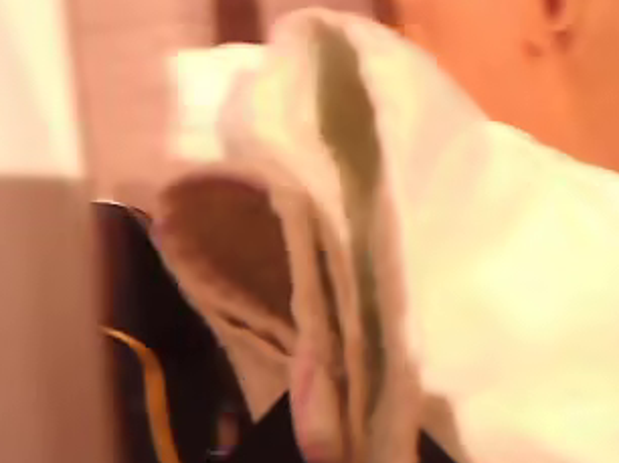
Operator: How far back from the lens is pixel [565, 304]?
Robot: approx. 20.7 centimeters
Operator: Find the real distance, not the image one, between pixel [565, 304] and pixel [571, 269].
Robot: approx. 0.8 centimeters
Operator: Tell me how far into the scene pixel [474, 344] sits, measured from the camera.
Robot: approx. 19.8 centimeters
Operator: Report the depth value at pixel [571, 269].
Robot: approx. 21.0 centimeters
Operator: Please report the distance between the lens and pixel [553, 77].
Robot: approx. 25.6 centimeters
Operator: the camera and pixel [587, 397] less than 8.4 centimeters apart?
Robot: no
